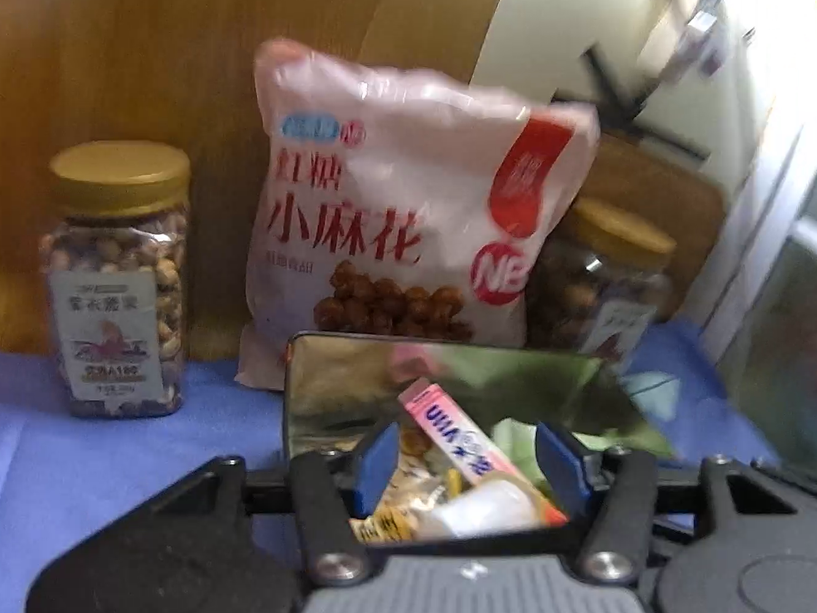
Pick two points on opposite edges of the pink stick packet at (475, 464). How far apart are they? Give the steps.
True size: about 2.4 cm
Endpoints: (464, 476), (496, 445)
Size in the image = sqrt((496 - 464)^2 + (476 - 445)^2) = 45 px
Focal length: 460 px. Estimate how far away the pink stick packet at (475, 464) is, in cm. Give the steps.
Distance from the camera = focal length * true size / size in the image = 460 * 2.4 / 45 = 24.5 cm
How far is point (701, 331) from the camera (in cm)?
57.5
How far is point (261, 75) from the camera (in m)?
0.229
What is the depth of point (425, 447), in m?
0.253
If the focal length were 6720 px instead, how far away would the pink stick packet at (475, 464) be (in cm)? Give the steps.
Distance from the camera = focal length * true size / size in the image = 6720 * 2.4 / 45 = 358.4 cm
